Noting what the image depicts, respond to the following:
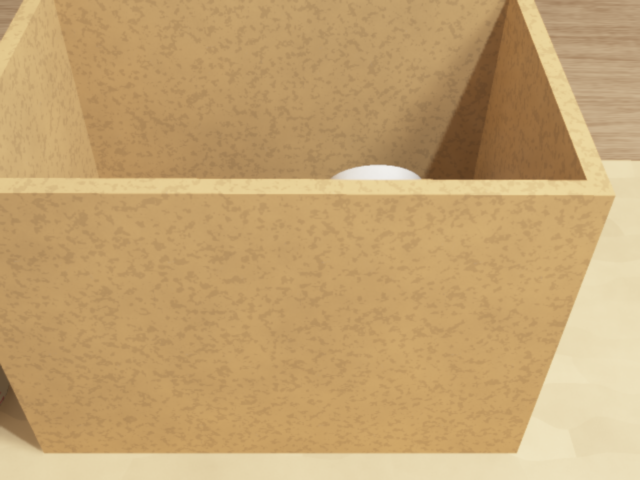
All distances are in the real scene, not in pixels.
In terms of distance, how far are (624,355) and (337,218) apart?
0.999ft

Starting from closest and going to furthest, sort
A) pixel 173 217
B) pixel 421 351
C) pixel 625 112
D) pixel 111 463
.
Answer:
pixel 173 217
pixel 421 351
pixel 111 463
pixel 625 112

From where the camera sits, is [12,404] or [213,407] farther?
[12,404]

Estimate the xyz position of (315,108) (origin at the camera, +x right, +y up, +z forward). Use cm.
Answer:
(-0.3, 9.1, 52.6)

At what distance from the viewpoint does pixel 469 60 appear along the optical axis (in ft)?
1.64

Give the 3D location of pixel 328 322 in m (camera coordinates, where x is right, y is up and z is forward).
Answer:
(0.004, -0.042, 0.390)

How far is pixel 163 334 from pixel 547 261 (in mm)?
196

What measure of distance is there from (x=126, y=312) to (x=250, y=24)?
205mm

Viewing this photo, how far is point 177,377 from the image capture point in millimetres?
423

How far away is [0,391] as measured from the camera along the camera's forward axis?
0.50 meters

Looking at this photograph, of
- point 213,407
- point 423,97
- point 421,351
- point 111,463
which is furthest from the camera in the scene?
point 423,97

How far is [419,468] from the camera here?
0.48 m

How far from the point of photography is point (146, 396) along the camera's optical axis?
437 mm

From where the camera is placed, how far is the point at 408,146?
0.55m

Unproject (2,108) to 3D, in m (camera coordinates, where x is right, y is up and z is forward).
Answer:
(-0.163, 0.067, 0.391)

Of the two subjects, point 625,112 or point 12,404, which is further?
point 625,112

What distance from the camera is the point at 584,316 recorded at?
0.56 meters

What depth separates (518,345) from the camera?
1.327 feet

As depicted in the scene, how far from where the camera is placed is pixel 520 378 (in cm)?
42.6

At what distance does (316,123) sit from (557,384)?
0.24 m

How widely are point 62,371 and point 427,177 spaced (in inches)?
11.59

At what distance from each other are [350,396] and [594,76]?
68.47 inches

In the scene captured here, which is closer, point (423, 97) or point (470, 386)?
point (470, 386)
